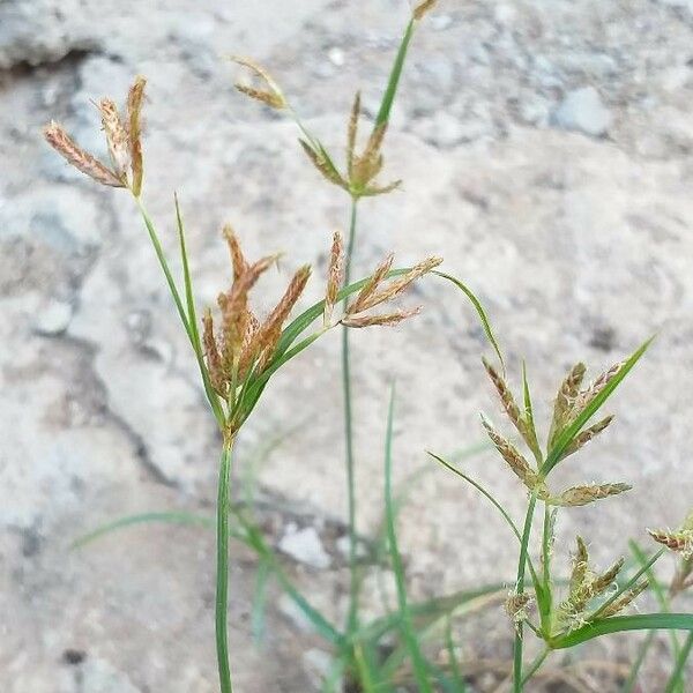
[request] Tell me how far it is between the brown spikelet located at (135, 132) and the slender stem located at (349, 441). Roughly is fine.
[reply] Roughly 14 centimetres.
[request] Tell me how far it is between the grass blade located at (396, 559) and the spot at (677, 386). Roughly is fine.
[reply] Roughly 12 centimetres.
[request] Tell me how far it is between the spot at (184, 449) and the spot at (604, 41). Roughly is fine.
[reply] Roughly 23 centimetres.
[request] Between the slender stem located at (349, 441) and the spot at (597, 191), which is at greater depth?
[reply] The spot at (597, 191).
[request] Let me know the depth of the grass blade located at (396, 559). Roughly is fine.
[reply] Roughly 35 centimetres.
